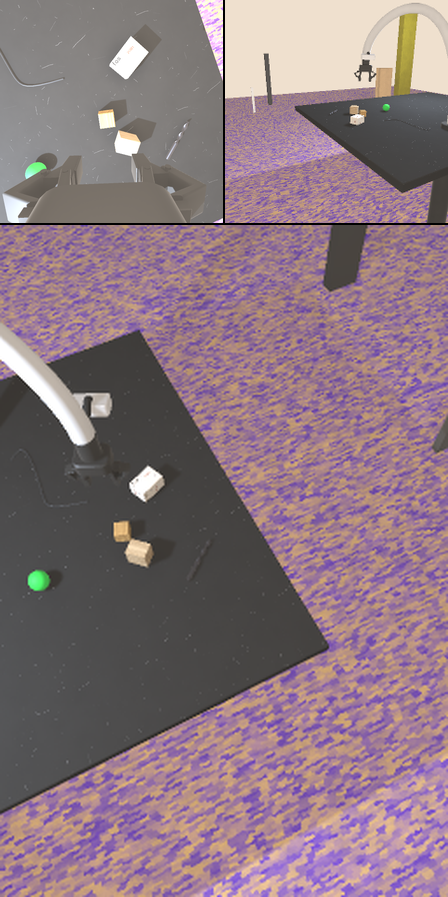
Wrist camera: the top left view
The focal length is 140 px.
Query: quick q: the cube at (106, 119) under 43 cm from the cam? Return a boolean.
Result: true
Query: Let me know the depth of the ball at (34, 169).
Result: Its depth is about 30.0 cm.
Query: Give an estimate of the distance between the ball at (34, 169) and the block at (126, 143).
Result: Best guess: 20.7 cm.
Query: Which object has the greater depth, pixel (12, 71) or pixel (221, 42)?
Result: I think pixel (221, 42).
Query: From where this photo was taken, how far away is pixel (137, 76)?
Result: About 30.6 cm.
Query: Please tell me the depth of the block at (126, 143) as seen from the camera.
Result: The camera is 28.7 cm from the block at (126, 143).
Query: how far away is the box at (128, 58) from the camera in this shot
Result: That's 26.3 cm.
